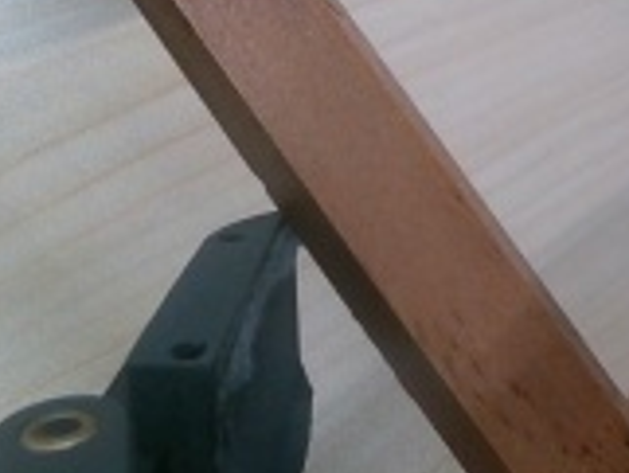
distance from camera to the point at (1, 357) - 5.7 in
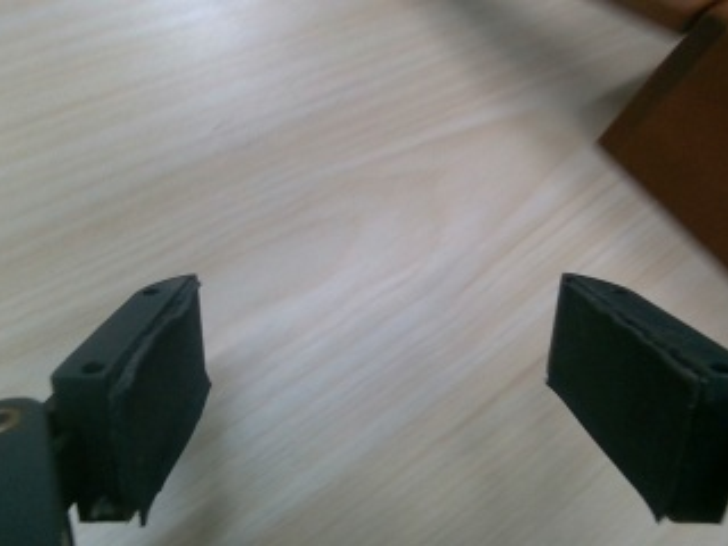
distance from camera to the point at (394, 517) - 4.4 in
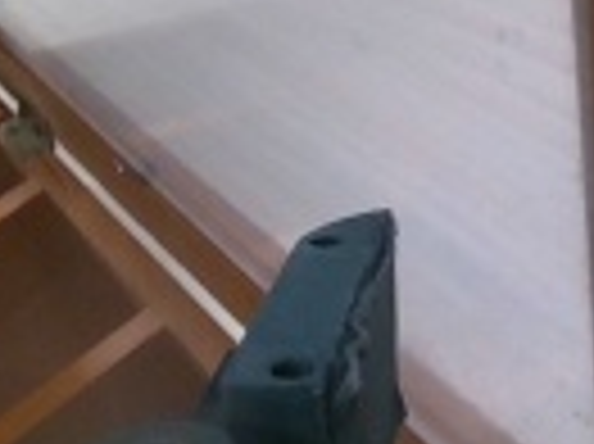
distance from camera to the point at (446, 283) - 3.9 in
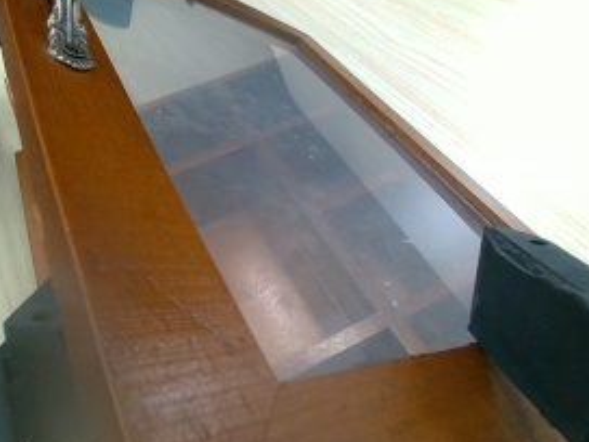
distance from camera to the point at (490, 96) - 14.2 in
